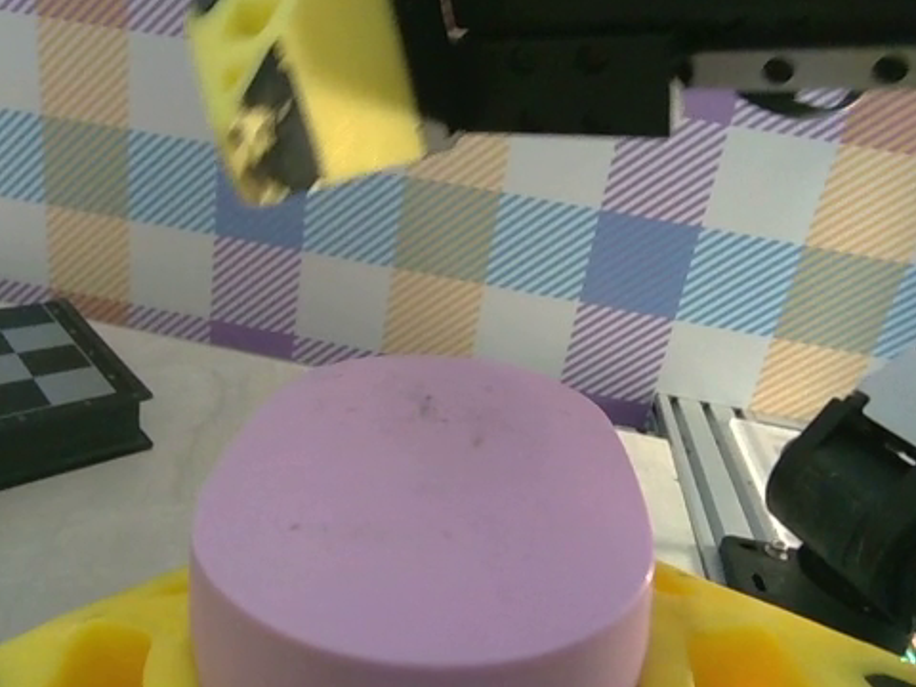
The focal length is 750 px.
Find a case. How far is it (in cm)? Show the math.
Location: (424, 542)
Edges: (191, 563), (651, 563)
Apparent span = 651 - 191 = 460 px
True span: about 3.5 cm
Distance from the camera = focal length * true span / apparent span = 750 * 3.5 / 460 = 5.7 cm
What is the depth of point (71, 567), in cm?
40.6
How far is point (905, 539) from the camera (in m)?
0.323
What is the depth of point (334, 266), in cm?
71.4
